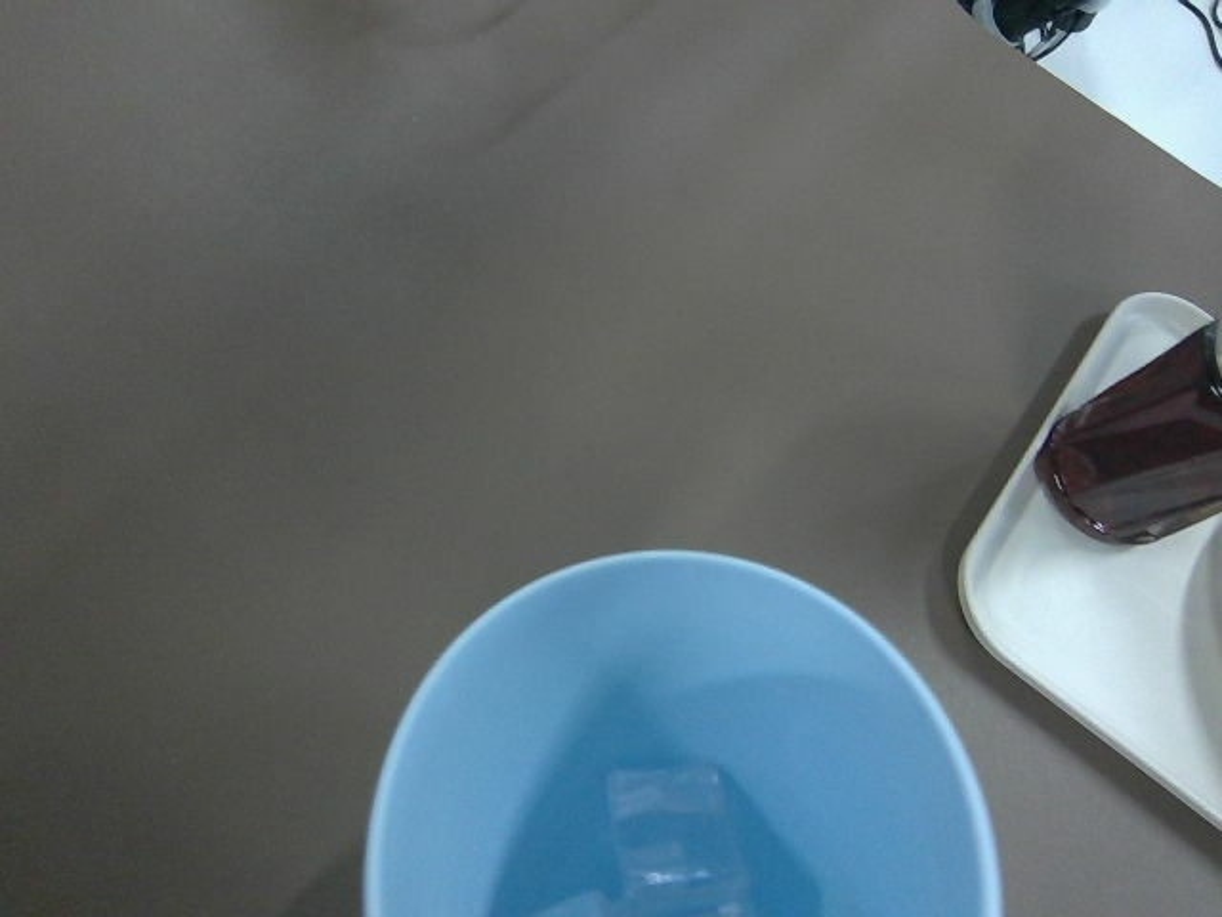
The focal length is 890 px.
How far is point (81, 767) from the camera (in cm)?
29.0
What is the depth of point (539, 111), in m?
0.435
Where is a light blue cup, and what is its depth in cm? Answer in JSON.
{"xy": [659, 658], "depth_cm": 15.1}
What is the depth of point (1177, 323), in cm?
44.0
